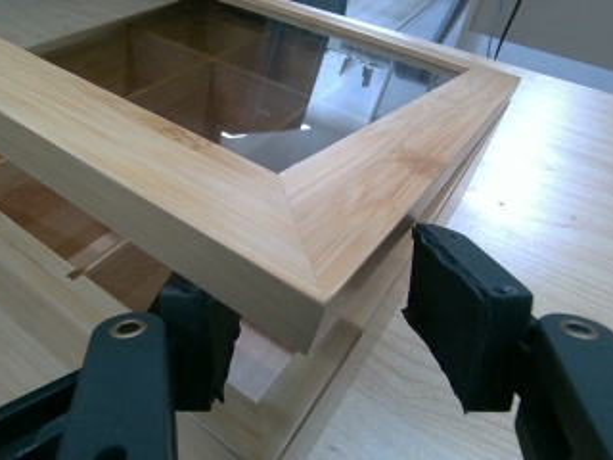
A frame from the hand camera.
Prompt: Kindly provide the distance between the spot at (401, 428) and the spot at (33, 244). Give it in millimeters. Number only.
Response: 156

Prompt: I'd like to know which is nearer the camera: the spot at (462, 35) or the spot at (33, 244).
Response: spot at (33, 244)

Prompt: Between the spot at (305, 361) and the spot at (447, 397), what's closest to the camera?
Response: spot at (305, 361)

